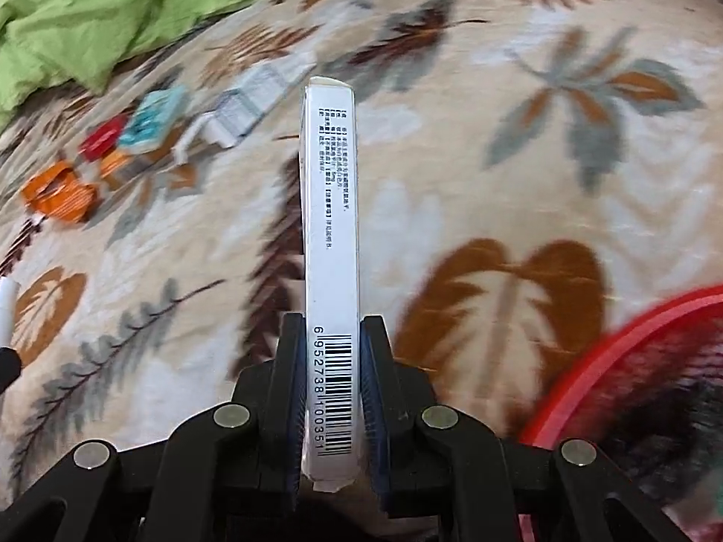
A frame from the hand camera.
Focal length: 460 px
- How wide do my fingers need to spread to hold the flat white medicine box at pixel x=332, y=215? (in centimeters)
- 1.3 cm.
